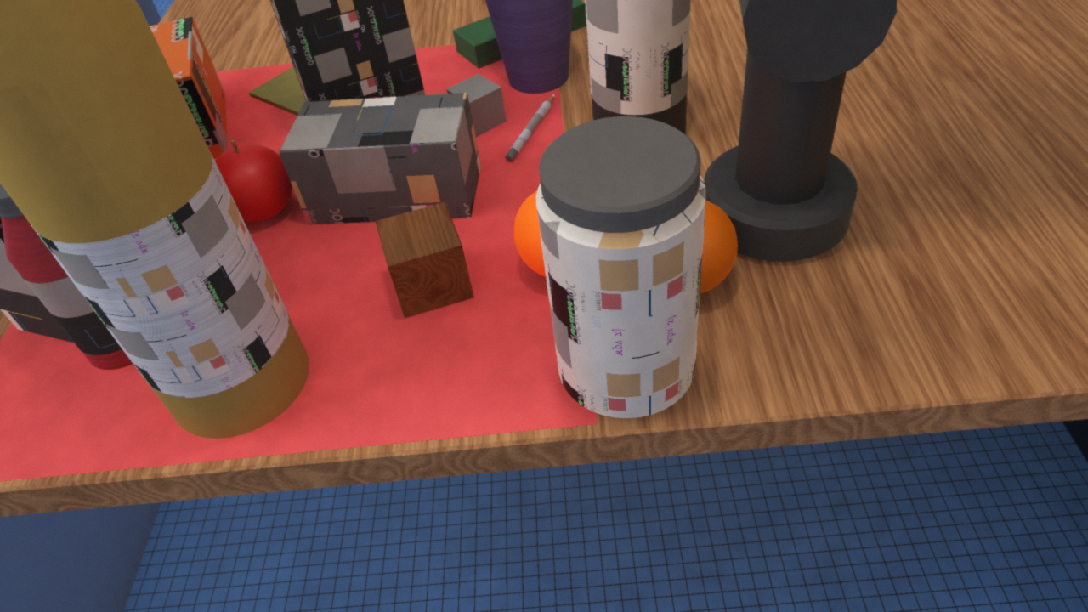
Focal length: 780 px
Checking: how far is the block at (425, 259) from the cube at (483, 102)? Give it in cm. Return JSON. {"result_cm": 21.3}
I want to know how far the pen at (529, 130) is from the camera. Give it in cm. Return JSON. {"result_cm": 65.1}
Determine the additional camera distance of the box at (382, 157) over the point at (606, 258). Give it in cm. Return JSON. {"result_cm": 19.9}
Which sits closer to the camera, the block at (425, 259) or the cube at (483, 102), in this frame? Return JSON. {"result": "block"}
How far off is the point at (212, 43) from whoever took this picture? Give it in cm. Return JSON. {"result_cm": 84.4}
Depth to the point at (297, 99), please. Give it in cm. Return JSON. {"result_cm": 73.0}
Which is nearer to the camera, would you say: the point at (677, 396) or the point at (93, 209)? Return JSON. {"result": "point at (93, 209)"}
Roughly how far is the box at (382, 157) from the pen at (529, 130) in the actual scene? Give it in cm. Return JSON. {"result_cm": 14.8}
